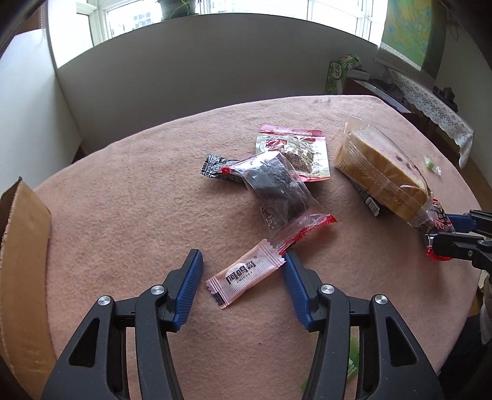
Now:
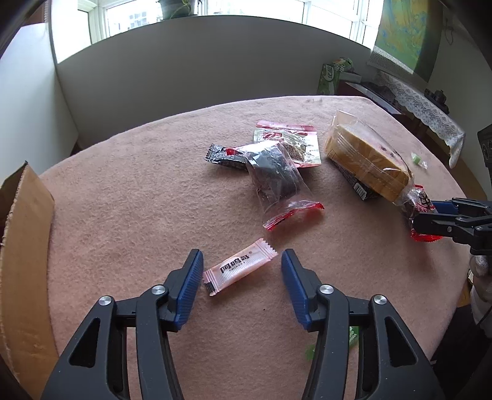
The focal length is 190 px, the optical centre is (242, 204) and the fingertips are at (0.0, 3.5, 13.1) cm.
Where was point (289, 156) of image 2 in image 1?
[293, 169]
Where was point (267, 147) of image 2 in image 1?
[268, 162]
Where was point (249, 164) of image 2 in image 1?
[247, 183]
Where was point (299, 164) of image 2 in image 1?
[306, 178]
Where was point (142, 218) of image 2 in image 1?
[134, 238]
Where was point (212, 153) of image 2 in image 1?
[209, 165]
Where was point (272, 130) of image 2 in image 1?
[276, 135]
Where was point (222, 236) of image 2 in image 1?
[217, 262]
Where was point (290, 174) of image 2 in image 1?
[297, 190]
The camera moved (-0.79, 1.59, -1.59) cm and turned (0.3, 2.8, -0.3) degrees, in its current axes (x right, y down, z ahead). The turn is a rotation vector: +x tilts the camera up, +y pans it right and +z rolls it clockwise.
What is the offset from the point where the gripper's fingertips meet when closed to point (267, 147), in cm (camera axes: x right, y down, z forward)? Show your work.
In image 1: (268, 162)
Lens distortion: too large to triangulate
Depth ~ 14.5 cm
Right of the camera ~ 2.0 cm
Down from the camera ~ -4.5 cm
Offset = (right, down, depth) - fingertips = (2.0, -4.5, 14.5) - (0.0, 3.5, 13.1) = (2.0, -8.0, 1.4) cm
Would the fingertips close on that exact spot? no
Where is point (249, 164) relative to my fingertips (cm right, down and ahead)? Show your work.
In image 1: (247, 183)
Lens distortion: small
With the camera's turn undone = (247, 183) rotated by (-0.3, -2.8, 0.3) degrees = (238, 184)
Disparity in y = 184 - 164 = 20 px
Pixels from centre = 184 - 204 = -20 px
Depth = (focal length * move down - pixels from centre * move ahead) / disparity = (190 * 1.59 - (-20) * (-1.59)) / 20 = (302.1 - 31.8) / 20 = 270.3 / 20 = 13.5 cm
Right of the camera = (x - centre x) * depth / focal length = (249 - 242) * 13.5 / 190 = 0.5 cm
Down from the camera = (y - centre y) * depth / focal length = (164 - 204) * 13.5 / 190 = -2.8 cm
Offset = (right, down, depth) - fingertips = (0.5, -2.8, 13.5) - (0.0, 3.5, 13.1) = (0.5, -6.3, 0.4) cm
Would the fingertips close on that exact spot? no
